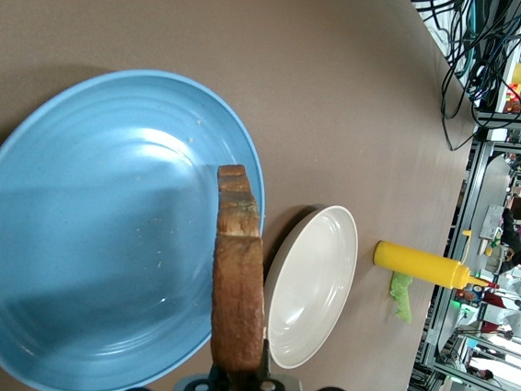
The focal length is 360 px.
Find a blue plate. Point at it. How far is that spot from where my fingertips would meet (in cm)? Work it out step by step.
Where the fingertips would meet: at (243, 359), depth ≈ 16.4 cm
Blue plate: at (86, 239), depth ≈ 20.7 cm
Ahead = object depth − fingertip depth = 20.7 − 16.4 = 4.3 cm
Right of the fingertips ≈ -9.4 cm
Down from the fingertips ≈ -5.4 cm
Distance = √(ahead² + right² + down²) = √(4.3² + (-9.4)² + (-5.4)²) = 11.7 cm
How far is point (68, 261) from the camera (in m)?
0.20
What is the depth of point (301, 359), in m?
0.45
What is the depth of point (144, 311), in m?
0.25
